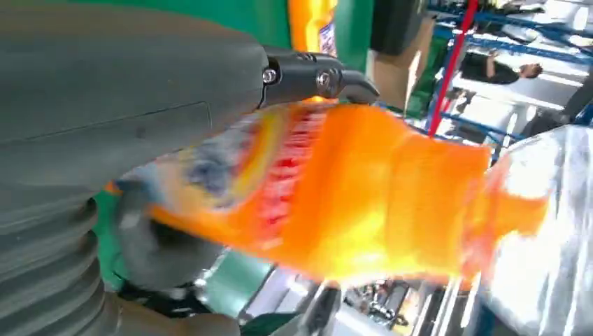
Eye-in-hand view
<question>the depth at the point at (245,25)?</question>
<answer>That's 15.8 inches.</answer>
